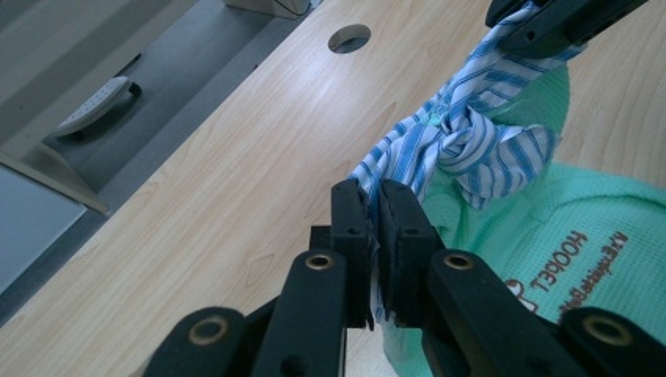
Seen from the camera, of the point at (335, 343) and the point at (11, 197) the further one is the point at (11, 197).
Seen from the camera, of the point at (52, 104) and the point at (139, 212) the further one is the point at (52, 104).
Seen from the camera, of the point at (340, 77) and the point at (377, 261) the further one is the point at (340, 77).
The point at (492, 124) appears at a camera distance of 10.5 cm.
